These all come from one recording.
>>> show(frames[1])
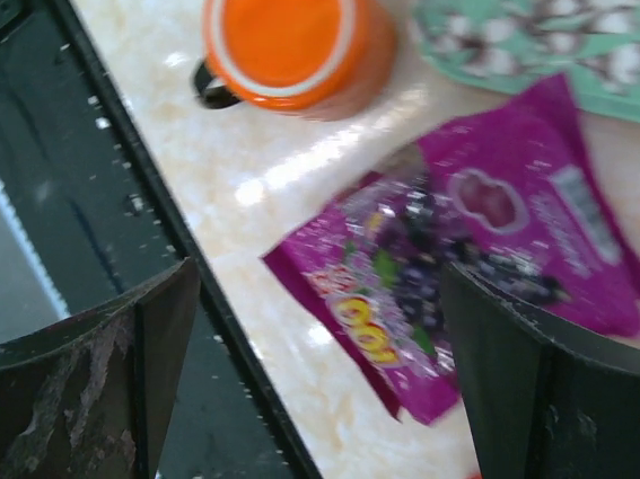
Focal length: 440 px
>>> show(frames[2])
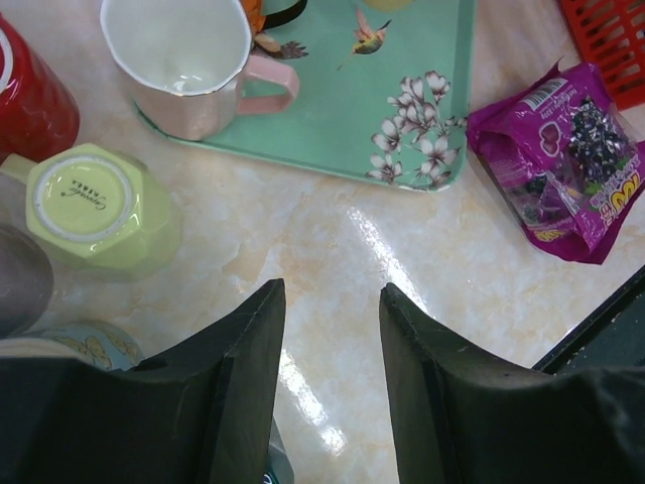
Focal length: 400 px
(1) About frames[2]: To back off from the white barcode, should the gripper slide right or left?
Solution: left
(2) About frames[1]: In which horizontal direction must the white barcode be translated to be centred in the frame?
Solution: left
